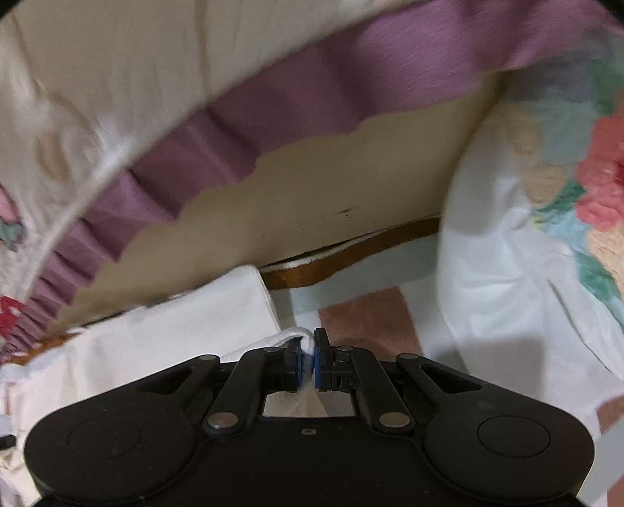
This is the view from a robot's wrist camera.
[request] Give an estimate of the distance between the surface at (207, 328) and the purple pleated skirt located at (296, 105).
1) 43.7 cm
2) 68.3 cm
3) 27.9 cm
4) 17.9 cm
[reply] 4
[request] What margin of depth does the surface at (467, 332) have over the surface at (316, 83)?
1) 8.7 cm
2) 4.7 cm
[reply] 1
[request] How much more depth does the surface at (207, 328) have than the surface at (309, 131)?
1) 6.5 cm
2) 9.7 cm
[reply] 2
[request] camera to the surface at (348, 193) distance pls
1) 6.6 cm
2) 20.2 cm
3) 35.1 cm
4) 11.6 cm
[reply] 2
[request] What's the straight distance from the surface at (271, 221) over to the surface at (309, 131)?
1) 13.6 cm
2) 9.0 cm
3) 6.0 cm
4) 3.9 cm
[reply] 2
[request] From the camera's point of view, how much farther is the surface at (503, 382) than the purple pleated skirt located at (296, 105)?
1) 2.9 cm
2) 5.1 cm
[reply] 2
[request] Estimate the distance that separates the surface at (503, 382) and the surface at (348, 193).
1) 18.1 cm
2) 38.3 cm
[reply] 1
